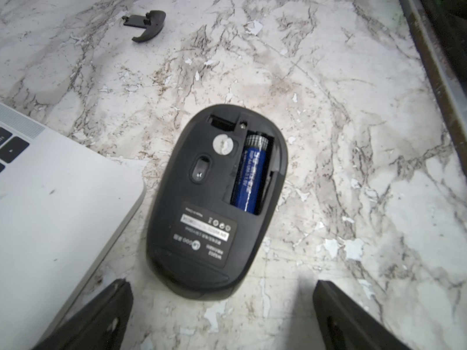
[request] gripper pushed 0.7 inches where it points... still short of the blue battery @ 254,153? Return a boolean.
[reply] true
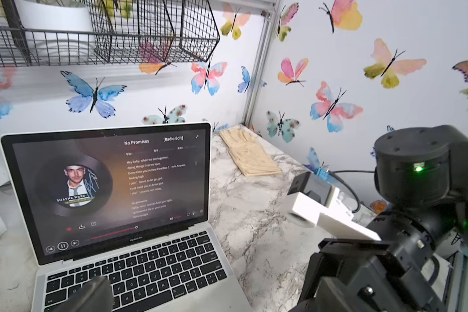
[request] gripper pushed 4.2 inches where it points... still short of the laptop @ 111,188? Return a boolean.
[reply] true
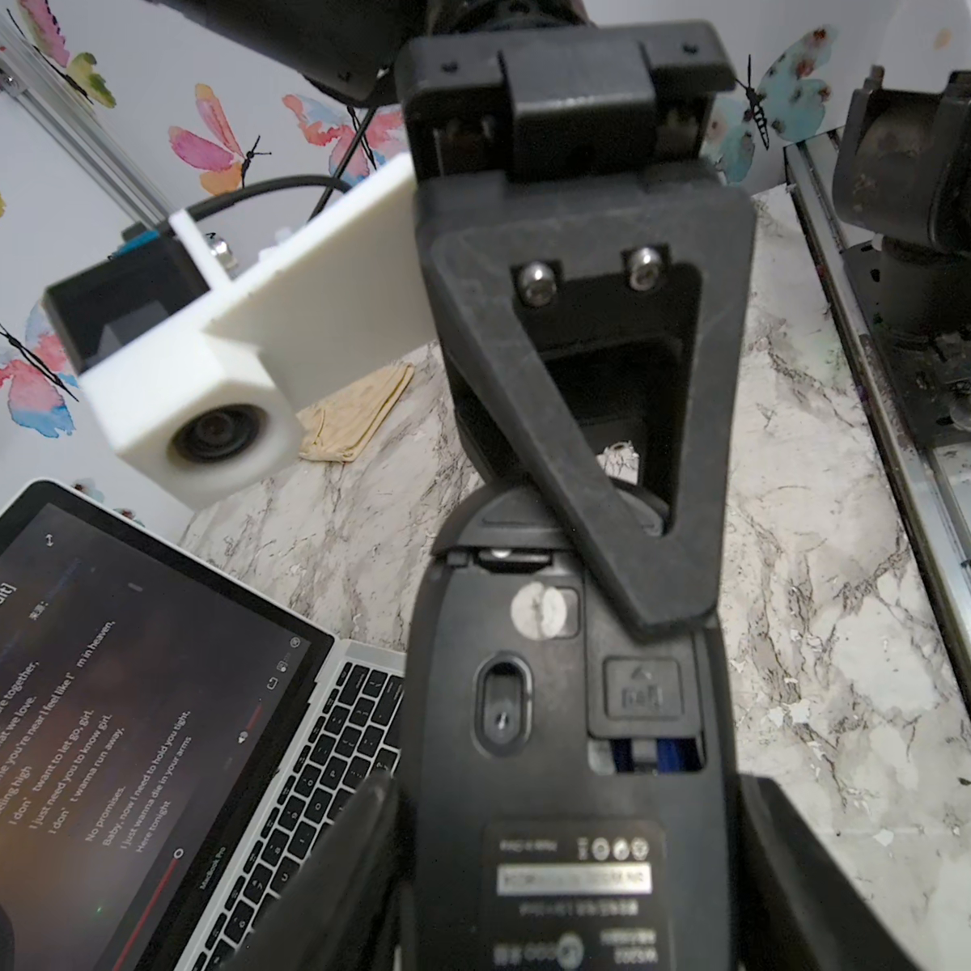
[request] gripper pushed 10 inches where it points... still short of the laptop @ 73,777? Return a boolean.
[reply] false
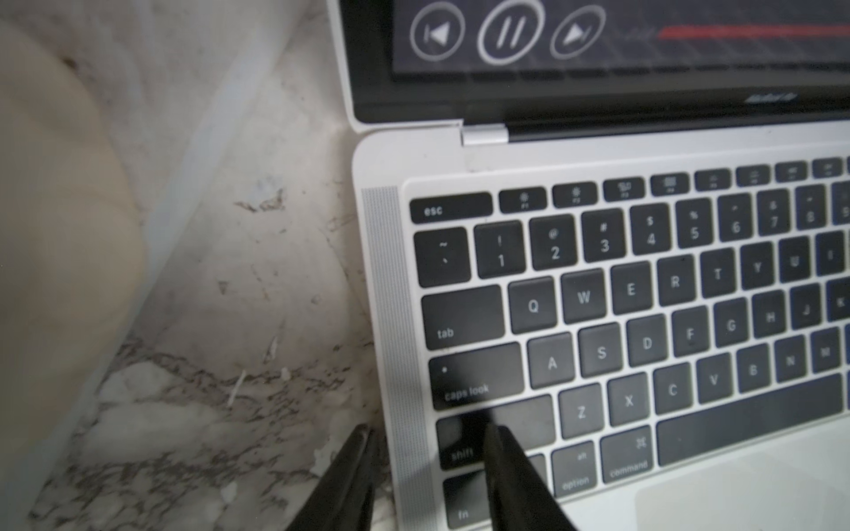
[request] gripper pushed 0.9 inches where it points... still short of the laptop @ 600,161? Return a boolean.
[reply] true
